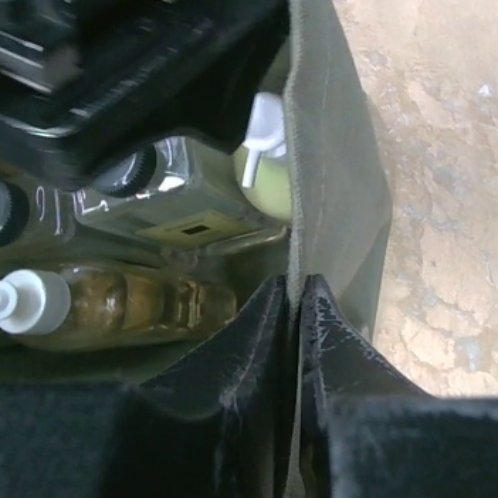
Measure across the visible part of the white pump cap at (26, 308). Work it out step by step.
Physical size ≈ 3.0 cm
Endpoints: (26, 270), (26, 334)
Size in the image = 334 − 270 = 64 px
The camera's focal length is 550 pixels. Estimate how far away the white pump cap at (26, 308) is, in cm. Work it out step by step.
Distance from the camera = focal length × physical size ÷ size in the image = 550 × 3.0 ÷ 64 = 25.8 cm
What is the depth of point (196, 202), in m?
0.299
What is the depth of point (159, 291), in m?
0.312
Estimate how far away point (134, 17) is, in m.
0.123
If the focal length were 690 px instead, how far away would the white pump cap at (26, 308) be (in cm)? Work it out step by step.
Distance from the camera = focal length × physical size ÷ size in the image = 690 × 3.0 ÷ 64 = 32.3 cm
